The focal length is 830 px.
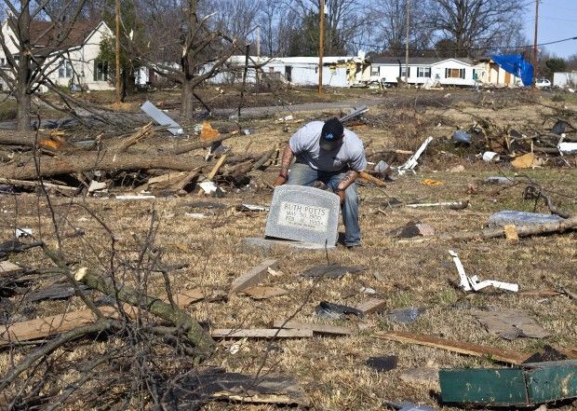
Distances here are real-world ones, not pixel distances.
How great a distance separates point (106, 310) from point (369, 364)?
207 cm

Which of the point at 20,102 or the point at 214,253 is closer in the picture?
the point at 214,253

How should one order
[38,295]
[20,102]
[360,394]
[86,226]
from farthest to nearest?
[20,102], [86,226], [38,295], [360,394]

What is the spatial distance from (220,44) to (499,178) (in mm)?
21574

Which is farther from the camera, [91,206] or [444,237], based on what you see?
[91,206]

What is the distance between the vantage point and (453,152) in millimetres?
19891

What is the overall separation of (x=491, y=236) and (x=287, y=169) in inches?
101

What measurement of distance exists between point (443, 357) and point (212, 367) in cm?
159

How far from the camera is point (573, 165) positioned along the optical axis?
18.7 metres

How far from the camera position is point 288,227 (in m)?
9.35

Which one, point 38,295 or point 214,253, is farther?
point 214,253

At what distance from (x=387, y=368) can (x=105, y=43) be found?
45.4m

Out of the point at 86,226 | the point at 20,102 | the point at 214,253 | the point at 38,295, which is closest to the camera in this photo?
the point at 38,295

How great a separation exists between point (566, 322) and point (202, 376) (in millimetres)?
3071

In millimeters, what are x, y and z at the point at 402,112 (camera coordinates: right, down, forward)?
(2990, -2441, 21891)

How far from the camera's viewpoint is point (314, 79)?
2955 inches

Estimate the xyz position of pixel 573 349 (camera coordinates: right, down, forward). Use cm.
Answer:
(195, 99, 571)

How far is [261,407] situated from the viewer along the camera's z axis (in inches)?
185

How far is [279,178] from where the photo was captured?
31.2 feet

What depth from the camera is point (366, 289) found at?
7480 mm

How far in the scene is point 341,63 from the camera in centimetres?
7344

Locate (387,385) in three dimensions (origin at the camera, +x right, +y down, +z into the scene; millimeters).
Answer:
(606, 1099, 5105)

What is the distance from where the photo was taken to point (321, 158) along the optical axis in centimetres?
937
